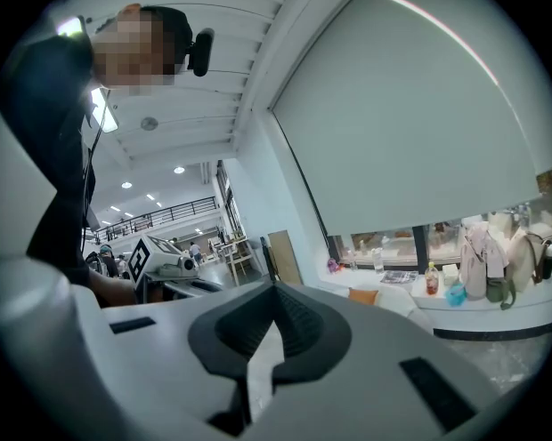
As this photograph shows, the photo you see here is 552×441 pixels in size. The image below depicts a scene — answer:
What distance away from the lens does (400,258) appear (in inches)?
36.47

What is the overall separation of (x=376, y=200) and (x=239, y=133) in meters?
2.208

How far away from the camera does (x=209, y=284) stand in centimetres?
20.2

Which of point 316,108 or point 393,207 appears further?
point 316,108

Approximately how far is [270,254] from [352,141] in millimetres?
2069

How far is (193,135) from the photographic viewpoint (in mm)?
1816

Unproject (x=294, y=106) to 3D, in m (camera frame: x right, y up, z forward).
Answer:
(0.203, 1.295, 1.226)

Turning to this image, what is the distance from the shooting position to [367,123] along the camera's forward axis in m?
0.717

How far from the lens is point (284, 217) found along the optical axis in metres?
1.648

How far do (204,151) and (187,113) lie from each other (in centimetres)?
82.1

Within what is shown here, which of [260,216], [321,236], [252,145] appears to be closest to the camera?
[321,236]

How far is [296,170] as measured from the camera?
150.2 centimetres

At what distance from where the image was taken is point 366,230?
1011 mm

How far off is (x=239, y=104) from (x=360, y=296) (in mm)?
2562

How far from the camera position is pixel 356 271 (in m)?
1.187

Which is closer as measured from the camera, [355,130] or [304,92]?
[355,130]

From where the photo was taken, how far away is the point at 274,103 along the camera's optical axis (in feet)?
4.783

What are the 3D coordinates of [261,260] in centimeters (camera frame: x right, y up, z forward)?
(-27.4, -73.8, 244.0)

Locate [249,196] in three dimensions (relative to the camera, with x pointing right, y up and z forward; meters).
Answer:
(-0.493, 0.458, 2.461)

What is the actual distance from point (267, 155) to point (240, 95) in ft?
3.322

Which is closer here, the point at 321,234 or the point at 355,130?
the point at 355,130

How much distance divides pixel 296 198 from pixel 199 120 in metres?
1.871

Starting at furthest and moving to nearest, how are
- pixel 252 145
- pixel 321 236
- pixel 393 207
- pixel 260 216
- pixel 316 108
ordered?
1. pixel 260 216
2. pixel 252 145
3. pixel 321 236
4. pixel 316 108
5. pixel 393 207
